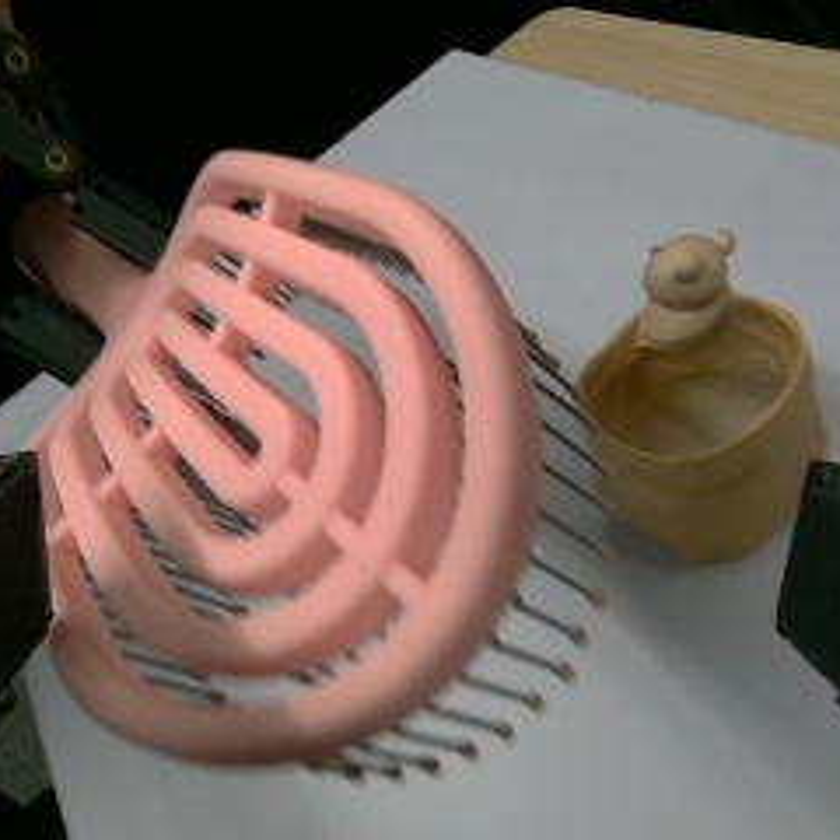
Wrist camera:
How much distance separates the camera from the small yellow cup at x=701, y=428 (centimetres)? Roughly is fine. 30
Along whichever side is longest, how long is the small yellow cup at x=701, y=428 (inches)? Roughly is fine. 5
